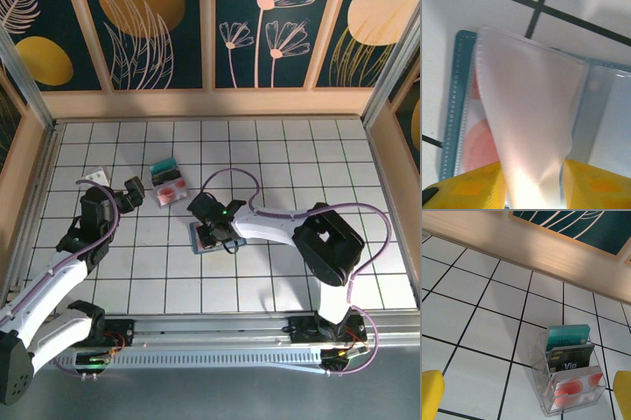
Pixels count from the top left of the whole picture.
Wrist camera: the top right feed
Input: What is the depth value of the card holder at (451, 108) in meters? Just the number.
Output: 0.10
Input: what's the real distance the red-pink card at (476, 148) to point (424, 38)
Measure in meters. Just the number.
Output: 0.07
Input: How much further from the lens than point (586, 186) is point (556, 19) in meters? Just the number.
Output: 0.03
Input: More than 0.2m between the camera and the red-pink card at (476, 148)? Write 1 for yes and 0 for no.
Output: 0
